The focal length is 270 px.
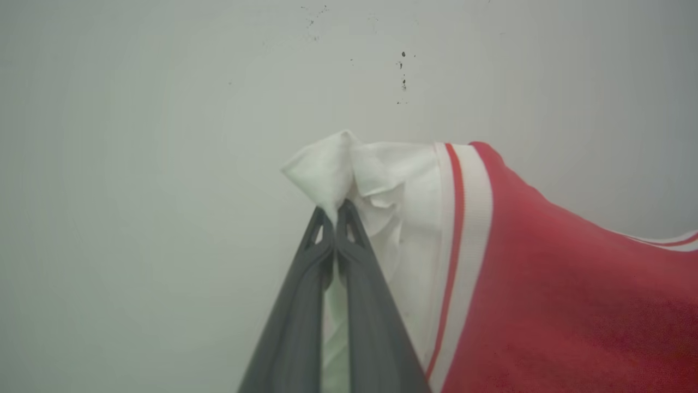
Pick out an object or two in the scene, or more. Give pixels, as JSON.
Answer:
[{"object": "wall", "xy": [136, 136]}, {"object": "garment", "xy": [572, 283]}]

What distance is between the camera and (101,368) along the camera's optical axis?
302 mm

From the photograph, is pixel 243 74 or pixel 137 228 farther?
pixel 243 74

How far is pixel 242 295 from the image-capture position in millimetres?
292

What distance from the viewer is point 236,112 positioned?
1.184 feet

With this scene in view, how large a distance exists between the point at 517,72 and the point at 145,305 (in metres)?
0.568

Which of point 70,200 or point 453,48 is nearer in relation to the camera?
point 70,200

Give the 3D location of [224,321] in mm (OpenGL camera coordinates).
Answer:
(-137, -150, -295)

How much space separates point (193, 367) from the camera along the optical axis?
30.3cm

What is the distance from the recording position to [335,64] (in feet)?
1.234

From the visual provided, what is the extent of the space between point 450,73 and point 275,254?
0.348 m

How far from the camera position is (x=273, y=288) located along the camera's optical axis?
0.297 meters

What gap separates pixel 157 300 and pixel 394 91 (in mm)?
402

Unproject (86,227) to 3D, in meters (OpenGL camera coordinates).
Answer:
(-0.280, -0.042, -0.275)

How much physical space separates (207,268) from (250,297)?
0.056 m

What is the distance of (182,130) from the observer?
35.3cm

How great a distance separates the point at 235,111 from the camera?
361 millimetres
